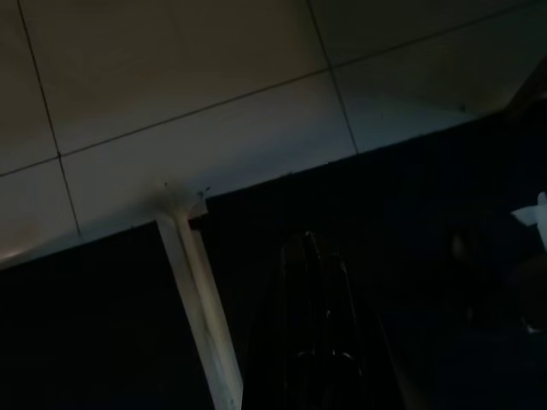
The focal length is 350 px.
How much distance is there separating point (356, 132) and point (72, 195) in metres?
0.54

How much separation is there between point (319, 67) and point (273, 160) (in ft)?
0.66

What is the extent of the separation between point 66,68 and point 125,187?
0.32 m

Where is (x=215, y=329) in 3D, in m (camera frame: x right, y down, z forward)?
(-0.110, 0.225, 0.620)

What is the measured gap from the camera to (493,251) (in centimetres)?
60.2

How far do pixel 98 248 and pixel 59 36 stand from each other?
0.48 metres

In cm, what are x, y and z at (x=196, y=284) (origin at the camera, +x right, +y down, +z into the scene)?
(-14.5, 14.4, 62.2)

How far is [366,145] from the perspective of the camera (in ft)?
2.08

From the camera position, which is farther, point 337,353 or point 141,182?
point 141,182

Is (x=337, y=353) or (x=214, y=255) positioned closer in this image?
(x=337, y=353)

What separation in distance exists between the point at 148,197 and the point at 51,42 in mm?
434

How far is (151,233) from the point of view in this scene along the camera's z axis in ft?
2.08

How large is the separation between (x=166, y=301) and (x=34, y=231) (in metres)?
0.28

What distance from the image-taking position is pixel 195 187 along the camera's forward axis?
629 mm

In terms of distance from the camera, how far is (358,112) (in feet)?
2.11

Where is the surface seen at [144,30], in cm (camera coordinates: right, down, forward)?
(-28.5, -37.2, 73.7)

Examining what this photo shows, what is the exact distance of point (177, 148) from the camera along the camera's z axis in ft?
2.10

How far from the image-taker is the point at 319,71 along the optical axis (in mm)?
657

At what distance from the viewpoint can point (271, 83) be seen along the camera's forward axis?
654 mm

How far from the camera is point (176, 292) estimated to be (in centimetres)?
62.6

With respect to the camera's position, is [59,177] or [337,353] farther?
[59,177]
